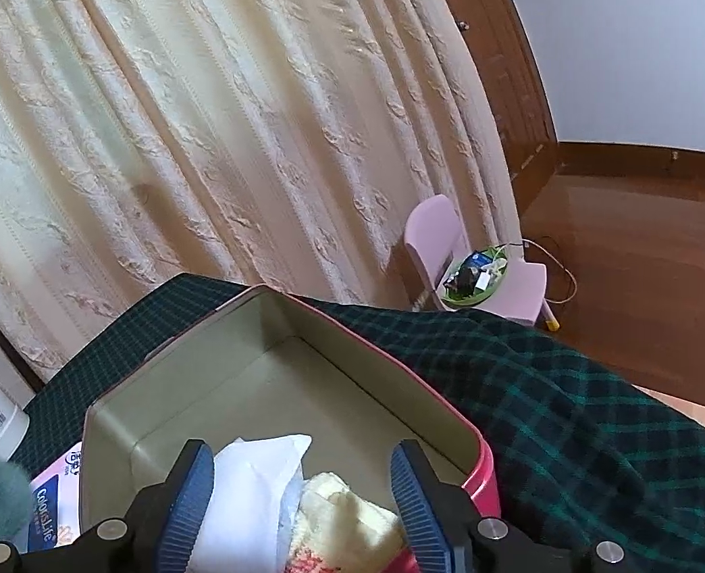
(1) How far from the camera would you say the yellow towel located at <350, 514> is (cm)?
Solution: From the look of it, the yellow towel located at <350, 514> is 14.7 cm from the camera.
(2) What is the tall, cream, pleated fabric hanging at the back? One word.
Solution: Curtain
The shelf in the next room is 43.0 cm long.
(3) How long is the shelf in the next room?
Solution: 43.0 cm long
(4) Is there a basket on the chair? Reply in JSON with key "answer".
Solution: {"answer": "yes"}
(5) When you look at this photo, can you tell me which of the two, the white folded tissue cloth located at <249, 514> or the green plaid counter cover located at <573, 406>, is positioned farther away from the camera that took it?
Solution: Between the white folded tissue cloth located at <249, 514> and the green plaid counter cover located at <573, 406>, the one lying at greater depth is the green plaid counter cover.
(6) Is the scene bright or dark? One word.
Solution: Bright
